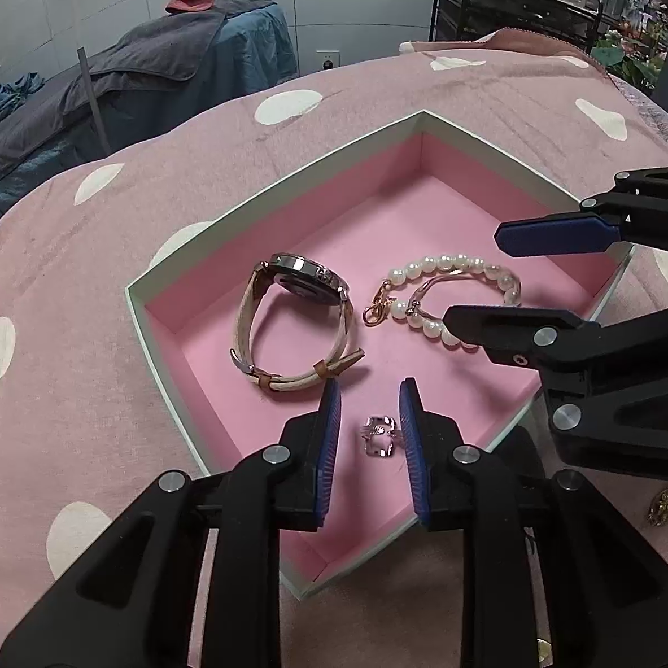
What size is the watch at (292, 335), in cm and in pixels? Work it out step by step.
Physical size: about 5.9 cm
Opposite edges: (273, 255), (305, 388)
Apparent size = sqrt((305 - 273)^2 + (388 - 255)^2) = 137 px
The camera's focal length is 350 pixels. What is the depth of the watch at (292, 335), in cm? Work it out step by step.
Depth = focal length * physical size / apparent size = 350 * 5.9 / 137 = 15.1 cm
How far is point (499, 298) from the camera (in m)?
0.173
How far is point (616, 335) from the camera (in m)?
0.072
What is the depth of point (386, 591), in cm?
10.4
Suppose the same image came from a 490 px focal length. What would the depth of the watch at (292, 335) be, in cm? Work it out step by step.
Depth = focal length * physical size / apparent size = 490 * 5.9 / 137 = 21.1 cm
